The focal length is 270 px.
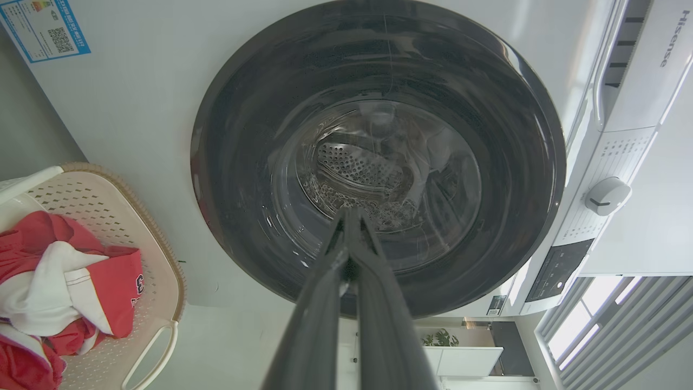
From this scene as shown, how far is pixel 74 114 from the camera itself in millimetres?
328

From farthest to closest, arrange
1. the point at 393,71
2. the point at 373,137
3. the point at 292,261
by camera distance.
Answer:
the point at 292,261, the point at 373,137, the point at 393,71

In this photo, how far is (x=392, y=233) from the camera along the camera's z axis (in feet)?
1.45

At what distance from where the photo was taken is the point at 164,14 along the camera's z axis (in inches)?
10.36

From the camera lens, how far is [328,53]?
10.26 inches

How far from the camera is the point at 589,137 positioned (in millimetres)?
314

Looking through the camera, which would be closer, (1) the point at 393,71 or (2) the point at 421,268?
(1) the point at 393,71

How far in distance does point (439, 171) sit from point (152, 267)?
1.480 feet

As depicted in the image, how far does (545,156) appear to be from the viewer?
0.28 m

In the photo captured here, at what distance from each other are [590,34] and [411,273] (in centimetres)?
37.4

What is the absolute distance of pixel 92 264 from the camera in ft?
1.19

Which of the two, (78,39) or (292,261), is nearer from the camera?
(78,39)

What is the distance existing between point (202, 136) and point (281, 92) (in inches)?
4.21

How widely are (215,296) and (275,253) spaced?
0.20 m

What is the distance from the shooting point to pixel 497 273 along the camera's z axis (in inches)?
15.16

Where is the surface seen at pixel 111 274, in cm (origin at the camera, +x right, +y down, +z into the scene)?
(-34.5, 10.0, 37.6)

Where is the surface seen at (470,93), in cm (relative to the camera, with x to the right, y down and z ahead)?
(12.4, -11.3, 26.6)

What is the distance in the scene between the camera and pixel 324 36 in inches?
9.92

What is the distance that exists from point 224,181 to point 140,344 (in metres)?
0.32

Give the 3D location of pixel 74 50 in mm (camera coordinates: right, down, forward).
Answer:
(-312, -179, 284)

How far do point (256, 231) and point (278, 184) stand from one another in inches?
3.25

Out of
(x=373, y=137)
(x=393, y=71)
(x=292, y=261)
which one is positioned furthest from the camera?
(x=292, y=261)
